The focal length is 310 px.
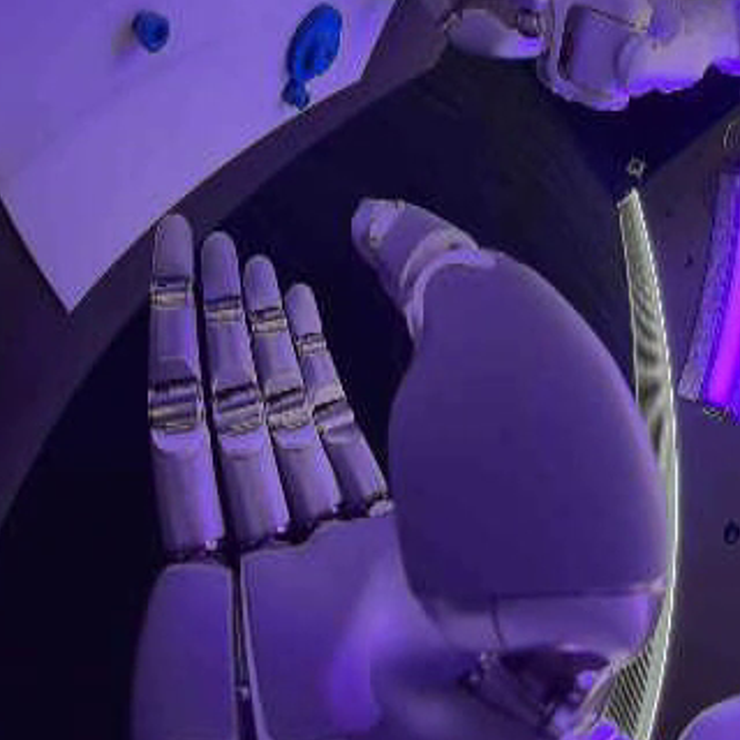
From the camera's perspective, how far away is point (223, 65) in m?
0.152

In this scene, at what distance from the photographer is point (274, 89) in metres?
0.218

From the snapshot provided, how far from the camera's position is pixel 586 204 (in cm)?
151.8

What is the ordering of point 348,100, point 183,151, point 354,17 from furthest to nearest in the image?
point 348,100, point 354,17, point 183,151

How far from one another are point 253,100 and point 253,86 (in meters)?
0.014

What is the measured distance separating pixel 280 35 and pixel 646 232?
8.029ft

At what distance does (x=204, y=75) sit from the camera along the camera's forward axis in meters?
0.144

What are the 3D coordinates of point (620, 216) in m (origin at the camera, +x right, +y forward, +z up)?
(1.927, 1.783, 0.920)

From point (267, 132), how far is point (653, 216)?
8.278ft

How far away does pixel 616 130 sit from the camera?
1583mm

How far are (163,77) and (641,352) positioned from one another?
1980 mm

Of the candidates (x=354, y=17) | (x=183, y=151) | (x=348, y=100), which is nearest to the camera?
(x=183, y=151)

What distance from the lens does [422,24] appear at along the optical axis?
374 millimetres

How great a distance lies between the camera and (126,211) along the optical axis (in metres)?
0.161

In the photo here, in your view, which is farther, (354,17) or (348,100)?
(348,100)

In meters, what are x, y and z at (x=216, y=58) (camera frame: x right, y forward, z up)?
(-0.100, 0.142, 0.151)

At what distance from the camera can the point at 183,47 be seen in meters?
0.115

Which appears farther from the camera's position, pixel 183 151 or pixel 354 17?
pixel 354 17

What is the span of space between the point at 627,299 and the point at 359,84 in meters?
1.940

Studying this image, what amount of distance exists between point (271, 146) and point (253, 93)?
0.359 ft

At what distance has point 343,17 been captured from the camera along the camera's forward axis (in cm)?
21.8

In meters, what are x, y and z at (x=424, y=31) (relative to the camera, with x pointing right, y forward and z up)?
(0.085, 0.404, 0.467)
